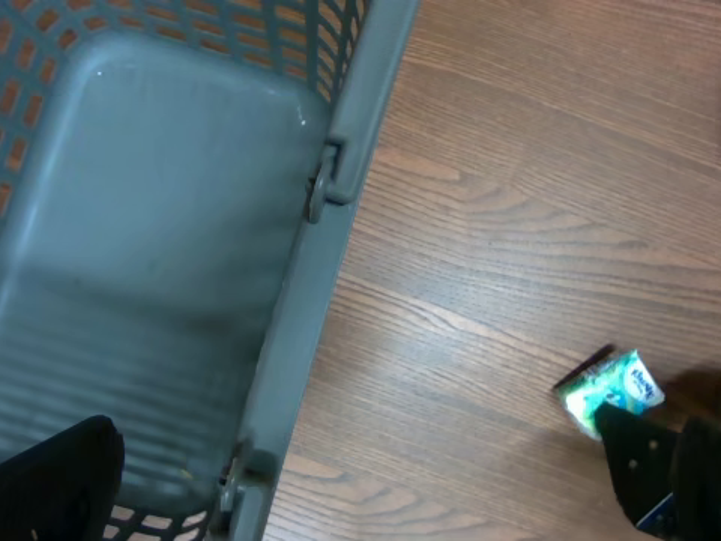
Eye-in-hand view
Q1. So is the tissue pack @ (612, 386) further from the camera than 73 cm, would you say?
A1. No

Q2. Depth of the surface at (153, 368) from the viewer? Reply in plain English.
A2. I'd say 40.2 cm.

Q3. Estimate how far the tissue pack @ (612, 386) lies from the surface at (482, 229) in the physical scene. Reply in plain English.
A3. Somewhere around 17.3 cm.

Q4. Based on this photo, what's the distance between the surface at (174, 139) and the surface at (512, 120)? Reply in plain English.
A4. The distance is about 29.9 cm.

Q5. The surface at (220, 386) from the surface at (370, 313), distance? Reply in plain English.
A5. Approximately 13.8 cm.

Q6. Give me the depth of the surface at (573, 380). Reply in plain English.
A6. The camera is 41.9 cm from the surface at (573, 380).

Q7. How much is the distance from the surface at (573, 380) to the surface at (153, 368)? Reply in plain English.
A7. About 35.4 cm apart.

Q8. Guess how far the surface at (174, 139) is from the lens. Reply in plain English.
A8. I'd say 41.6 cm.

